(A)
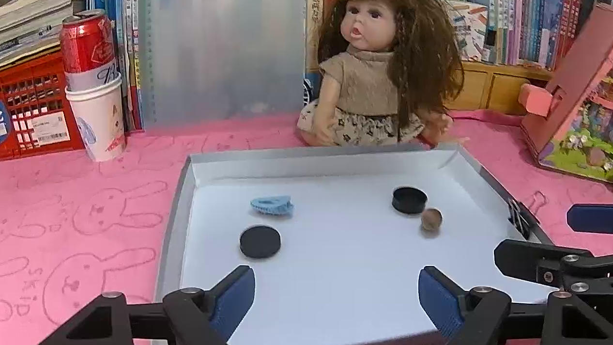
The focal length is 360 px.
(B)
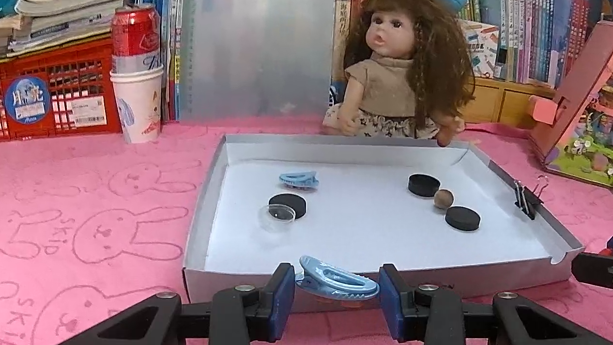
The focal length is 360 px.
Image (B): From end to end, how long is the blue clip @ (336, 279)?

3.3 centimetres.

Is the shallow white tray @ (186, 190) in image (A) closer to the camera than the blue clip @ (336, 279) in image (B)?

No.

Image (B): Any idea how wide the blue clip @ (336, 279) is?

1.5 centimetres.

